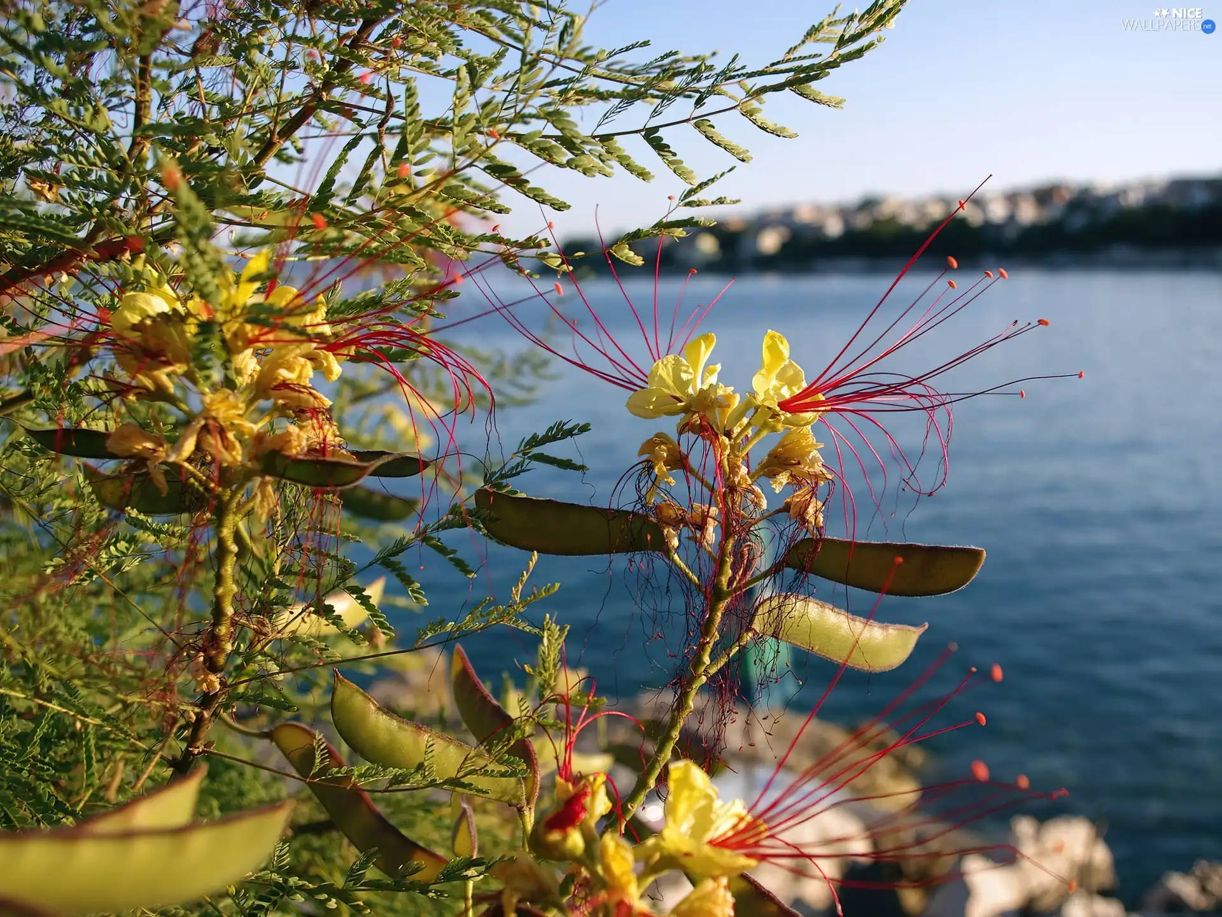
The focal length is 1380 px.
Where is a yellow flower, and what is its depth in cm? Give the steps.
Location: (697, 826)
Edge pixels: (682, 761), (706, 875)
Size in pixels = √((706 - 682)² + (875 - 761)²) = 116 px
Real size ≈ 4.0 cm
Distance from the camera = focal length × real size / size in pixels = 1380 × 4.0 / 116 = 47.6 cm
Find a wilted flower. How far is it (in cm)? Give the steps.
Location: (793, 461)
Edge pixels: (755, 474), (821, 446)
Size in pixels = √((821 - 755)² + (474 - 446)²) = 72 px
Real size ≈ 2.9 cm
Distance from the camera = focal length × real size / size in pixels = 1380 × 2.9 / 72 = 55.6 cm
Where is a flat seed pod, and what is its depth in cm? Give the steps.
Location: (883, 560)
Edge pixels: (785, 558), (977, 570)
Size in pixels = √((977 - 785)² + (570 - 558)²) = 192 px
Real size ≈ 7.5 cm
Distance from the camera = focal length × real size / size in pixels = 1380 × 7.5 / 192 = 53.9 cm
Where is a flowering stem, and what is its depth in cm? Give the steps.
Location: (692, 680)
Edge pixels: (626, 819), (733, 538)
Size in pixels = √((733 - 626)² + (819 - 538)²) = 301 px
Real size ≈ 11.2 cm
Distance from the camera = focal length × real size / size in pixels = 1380 × 11.2 / 301 = 51.3 cm
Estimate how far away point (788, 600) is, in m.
0.565
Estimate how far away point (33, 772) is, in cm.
59.4
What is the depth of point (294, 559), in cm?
58.4
